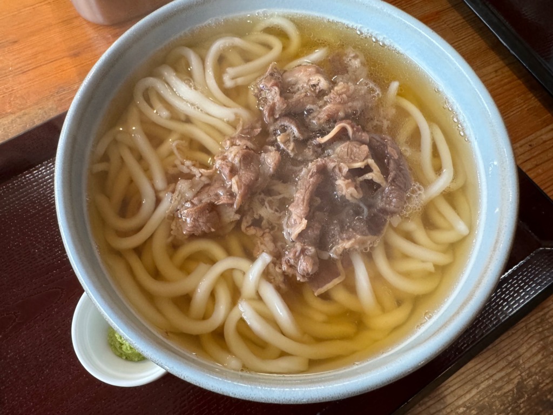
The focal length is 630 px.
Q: Compute the depth of the small white dish at <103, 353> in camera coordinates. (in m)
A: 0.335 m
Q: Estimate how far the small white dish at <103, 353> lies from the green wasabi paste at <122, 347> in the physical scene. (in m)
A: 0.010 m
